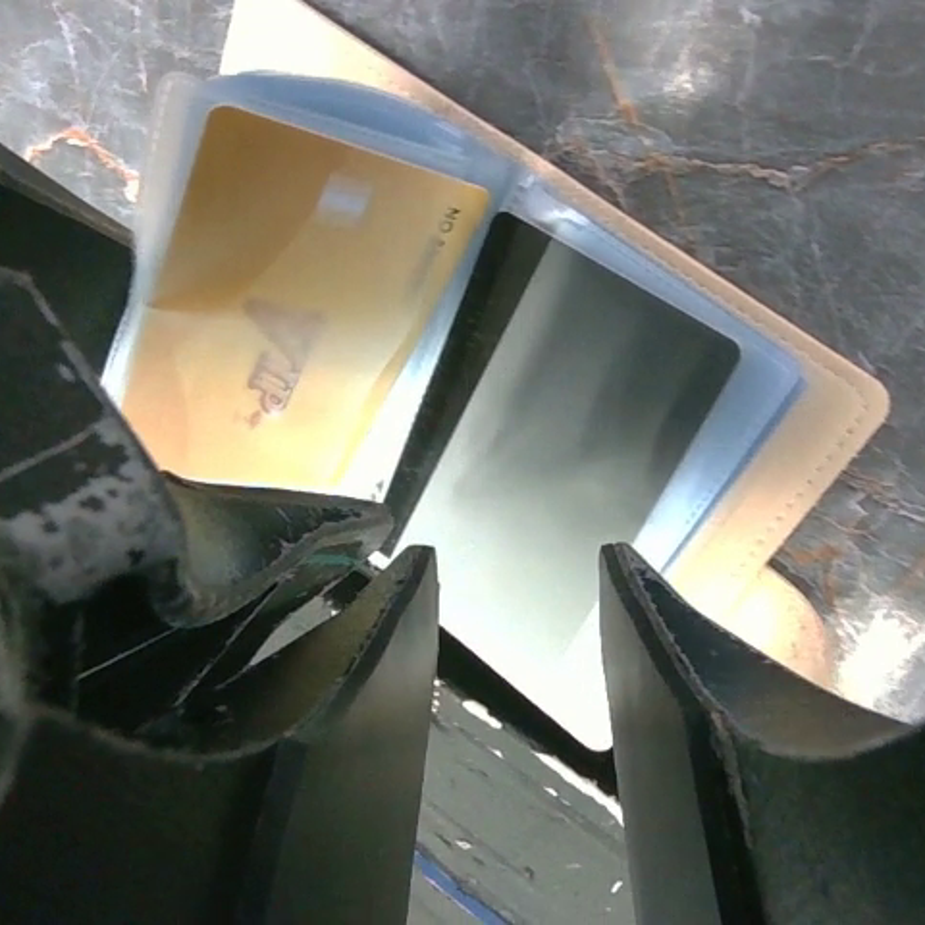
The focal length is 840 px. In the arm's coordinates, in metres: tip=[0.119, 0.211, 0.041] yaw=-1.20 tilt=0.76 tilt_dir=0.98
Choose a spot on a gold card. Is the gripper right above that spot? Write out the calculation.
Gold card: at (272, 328)
Spot straight below the gripper: (586, 514)
Error right in the picture ≈ -0.054 m
Error up in the picture ≈ 0.039 m
Picture right, in the arm's axes = (cos(yaw), sin(yaw)) = (cos(-1.20), sin(-1.20)) = (0.362, -0.932)
Picture up, in the arm's axes = (-sin(yaw), cos(yaw)) = (0.932, 0.362)
Move = error right · picture right + error up · picture up = -0.054 · (0.362, -0.932) + 0.039 · (0.932, 0.362) = (0.017, 0.064) m
Target = tip + move = (0.119, 0.211) + (0.017, 0.064) = (0.136, 0.275) m
Distance to move = √(0.017² + 0.064²) = 0.066 m
Lined up (within 0.02 m)? 0.066 ≥ 0.02, so no
